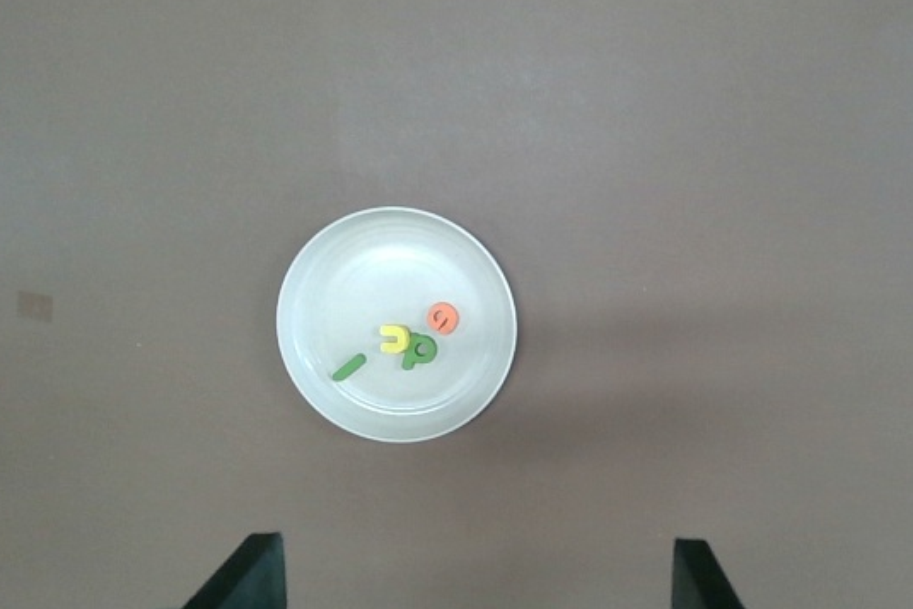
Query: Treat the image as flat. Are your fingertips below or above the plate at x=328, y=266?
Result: below
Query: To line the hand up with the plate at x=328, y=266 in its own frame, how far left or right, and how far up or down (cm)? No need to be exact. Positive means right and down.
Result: -15, -5
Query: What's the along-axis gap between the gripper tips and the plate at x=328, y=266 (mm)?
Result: 402
